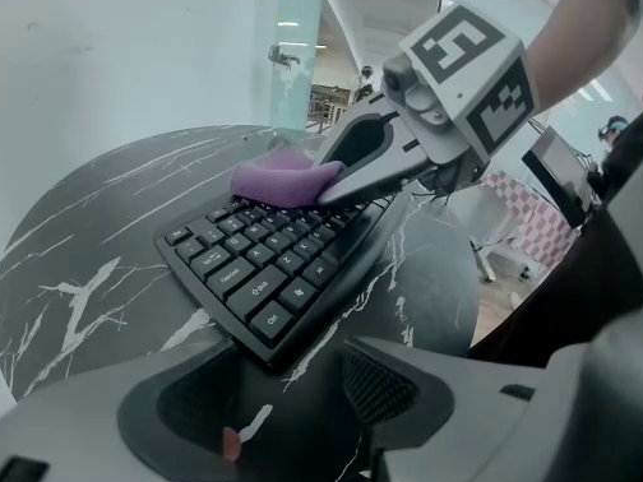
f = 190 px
Any idea how wide the purple cloth is? I need it in millimeters. 79 millimeters, roughly.
How far off is the black keyboard @ [272, 272] from the purple cloth @ [283, 180]? I need it in millimeters. It's about 86 millimeters.
